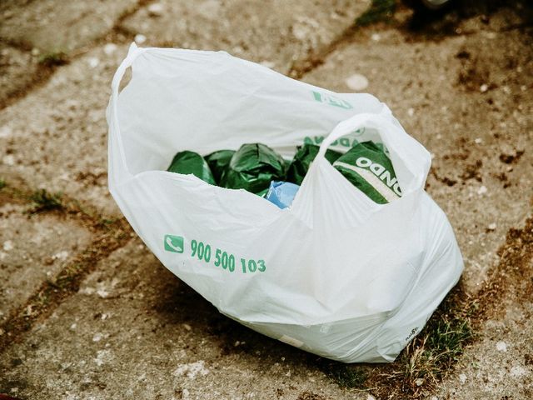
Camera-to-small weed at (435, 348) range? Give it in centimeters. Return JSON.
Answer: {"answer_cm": 89.8}
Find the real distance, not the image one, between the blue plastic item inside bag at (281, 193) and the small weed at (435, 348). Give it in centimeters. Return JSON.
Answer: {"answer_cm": 24.6}
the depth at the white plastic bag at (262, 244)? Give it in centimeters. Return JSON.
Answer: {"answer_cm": 82.5}
